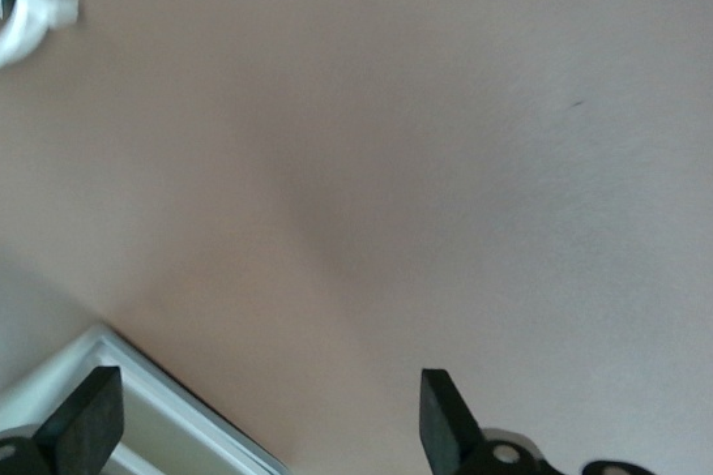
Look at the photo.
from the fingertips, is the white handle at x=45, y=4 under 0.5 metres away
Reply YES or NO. YES
